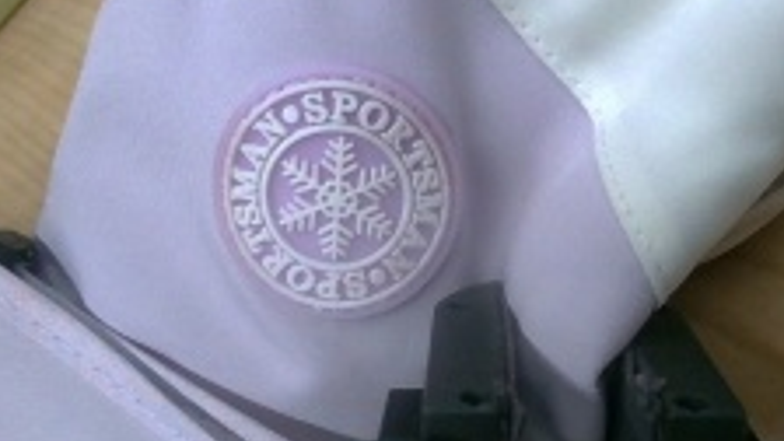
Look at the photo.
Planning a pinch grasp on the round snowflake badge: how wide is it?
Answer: around 2.6 centimeters
